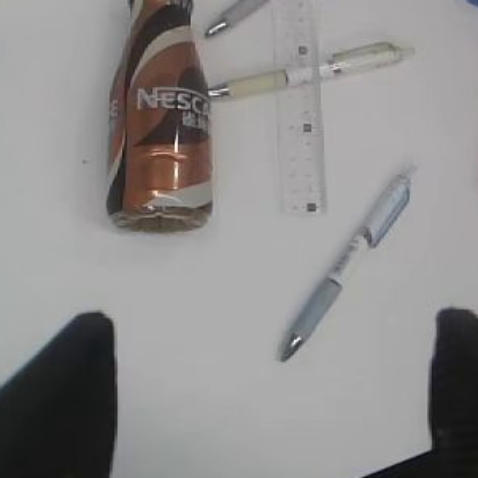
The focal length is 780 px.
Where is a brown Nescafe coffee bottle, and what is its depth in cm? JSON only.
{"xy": [159, 107], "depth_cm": 41.3}
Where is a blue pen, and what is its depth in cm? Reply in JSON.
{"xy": [393, 202], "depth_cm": 48.3}
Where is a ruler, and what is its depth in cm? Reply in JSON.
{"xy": [297, 48], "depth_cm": 49.9}
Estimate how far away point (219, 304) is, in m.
0.448
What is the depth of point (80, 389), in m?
0.097
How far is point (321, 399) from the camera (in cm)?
44.8
